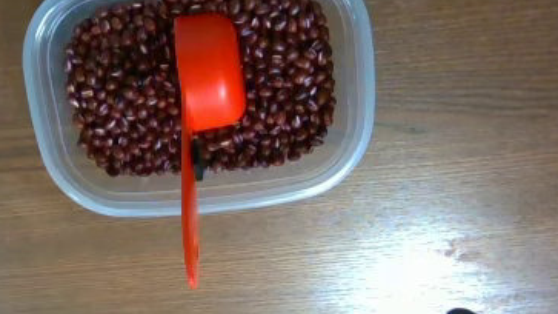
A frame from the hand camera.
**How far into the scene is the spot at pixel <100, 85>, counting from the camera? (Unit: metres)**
0.240

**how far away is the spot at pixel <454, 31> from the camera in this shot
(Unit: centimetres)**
31.1

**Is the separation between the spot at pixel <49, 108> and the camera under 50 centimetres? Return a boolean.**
True

